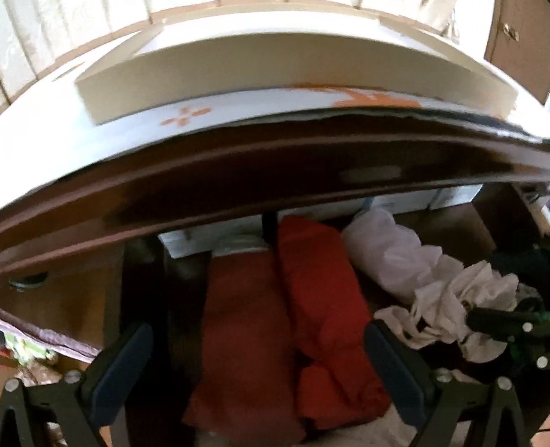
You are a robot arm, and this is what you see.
Seen from the camera, point column 56, row 280 lies at a depth of 0.190 meters.
From the camera's viewpoint, the farther of point column 286, row 382 and point column 386, row 243 is point column 386, row 243.
Relative to the camera, point column 287, row 70 sits at a depth of 0.110 meters.
The distance of point column 56, row 280 from point column 386, row 243 is about 0.332 meters.
The distance between the camera and point column 159, row 442 comes out to 0.102 meters.
From where the picture was taken, point column 52, row 280 is about 0.189 meters away.
The z-distance from the camera to point column 270, row 142 is 0.096 meters.
